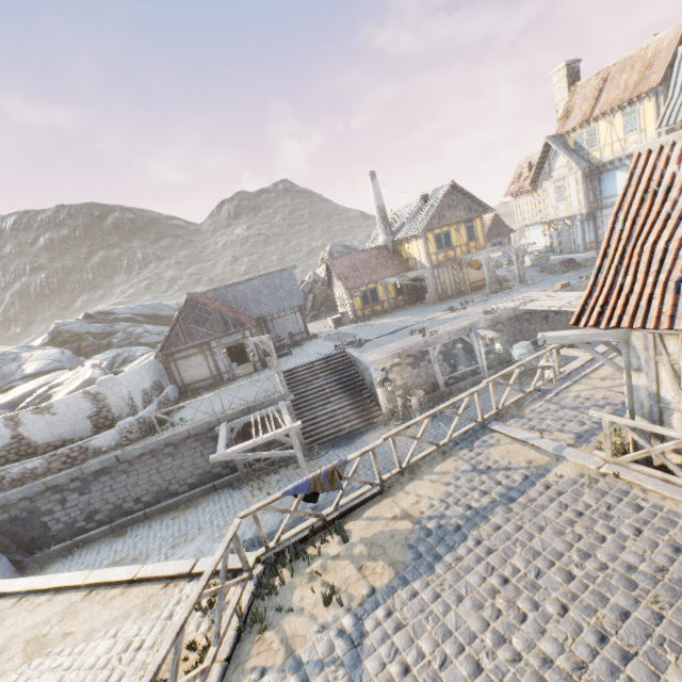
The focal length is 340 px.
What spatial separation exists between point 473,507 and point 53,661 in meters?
8.31

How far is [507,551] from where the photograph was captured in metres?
5.85

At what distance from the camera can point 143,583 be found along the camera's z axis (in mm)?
7402

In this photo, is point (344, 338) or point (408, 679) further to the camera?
point (344, 338)

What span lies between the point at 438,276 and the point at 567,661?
2618cm

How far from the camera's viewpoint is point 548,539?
5.86 meters

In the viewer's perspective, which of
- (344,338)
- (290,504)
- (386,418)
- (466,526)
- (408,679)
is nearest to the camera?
(408,679)

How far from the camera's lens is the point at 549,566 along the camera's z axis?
5.42m

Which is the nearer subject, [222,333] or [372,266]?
[222,333]

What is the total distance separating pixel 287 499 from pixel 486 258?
70.6 ft

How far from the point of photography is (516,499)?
6859mm

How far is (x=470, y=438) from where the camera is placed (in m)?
9.22

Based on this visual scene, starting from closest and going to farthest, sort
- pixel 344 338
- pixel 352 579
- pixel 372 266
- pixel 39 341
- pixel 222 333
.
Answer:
pixel 352 579, pixel 222 333, pixel 344 338, pixel 372 266, pixel 39 341

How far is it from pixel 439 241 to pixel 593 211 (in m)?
11.0

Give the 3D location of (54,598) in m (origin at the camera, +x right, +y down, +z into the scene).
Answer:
(-6.46, 5.81, 7.70)

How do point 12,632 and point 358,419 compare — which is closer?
point 12,632

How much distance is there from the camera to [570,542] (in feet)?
18.7

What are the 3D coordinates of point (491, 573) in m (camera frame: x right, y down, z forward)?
(2.46, 3.80, 5.56)

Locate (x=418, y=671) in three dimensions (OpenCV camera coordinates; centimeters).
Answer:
(103, 443, 457)

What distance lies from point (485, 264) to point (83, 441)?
87.3 feet

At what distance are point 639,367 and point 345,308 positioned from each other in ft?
83.3

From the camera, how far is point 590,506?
6242 millimetres

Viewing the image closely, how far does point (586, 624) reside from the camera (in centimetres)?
456
